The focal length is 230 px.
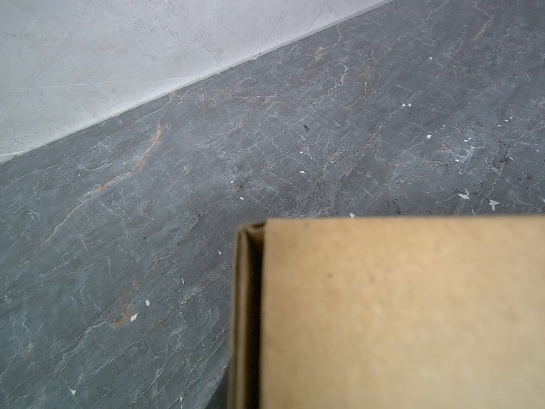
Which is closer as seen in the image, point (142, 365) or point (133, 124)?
point (142, 365)

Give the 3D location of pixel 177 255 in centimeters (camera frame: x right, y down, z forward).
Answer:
(-9.2, 4.5, 22.1)

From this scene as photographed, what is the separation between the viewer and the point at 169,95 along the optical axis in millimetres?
340

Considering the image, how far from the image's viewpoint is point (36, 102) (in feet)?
0.957

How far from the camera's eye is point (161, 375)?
0.178m

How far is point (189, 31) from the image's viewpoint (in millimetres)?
328

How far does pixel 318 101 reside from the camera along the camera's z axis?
0.303m

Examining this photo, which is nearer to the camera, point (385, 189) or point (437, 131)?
point (385, 189)

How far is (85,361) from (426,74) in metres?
0.478

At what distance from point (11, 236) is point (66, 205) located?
0.059 meters

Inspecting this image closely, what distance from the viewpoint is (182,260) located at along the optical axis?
0.218m

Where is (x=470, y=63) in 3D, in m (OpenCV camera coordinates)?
(0.274, -0.183, 0.312)

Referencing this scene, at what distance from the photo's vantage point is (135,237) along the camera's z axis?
0.767 ft

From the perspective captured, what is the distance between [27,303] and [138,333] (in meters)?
0.118

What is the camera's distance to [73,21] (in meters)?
0.263

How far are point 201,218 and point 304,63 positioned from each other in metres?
0.272

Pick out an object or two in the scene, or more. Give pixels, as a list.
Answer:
- board (421, 311)

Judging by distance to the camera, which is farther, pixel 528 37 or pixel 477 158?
pixel 528 37
